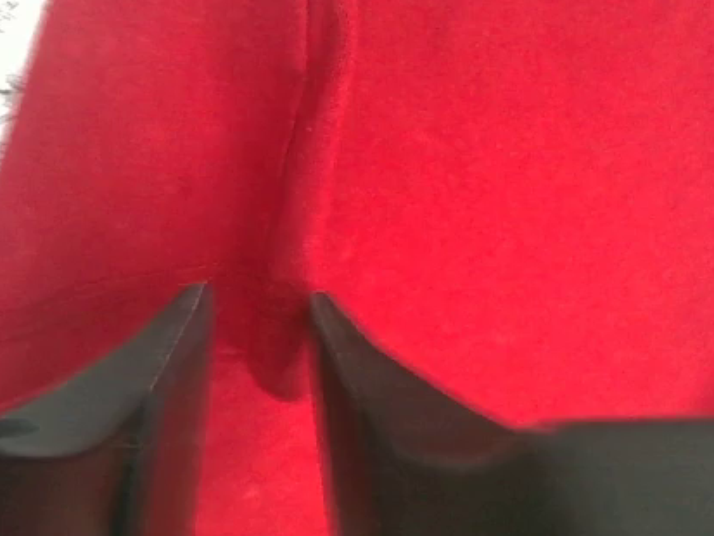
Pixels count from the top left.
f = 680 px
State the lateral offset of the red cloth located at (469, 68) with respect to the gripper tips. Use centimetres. 5.8 centimetres right.
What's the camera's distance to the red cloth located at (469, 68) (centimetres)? Around 18.5 centimetres.
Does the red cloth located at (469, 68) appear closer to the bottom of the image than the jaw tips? No.
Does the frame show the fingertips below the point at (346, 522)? No.
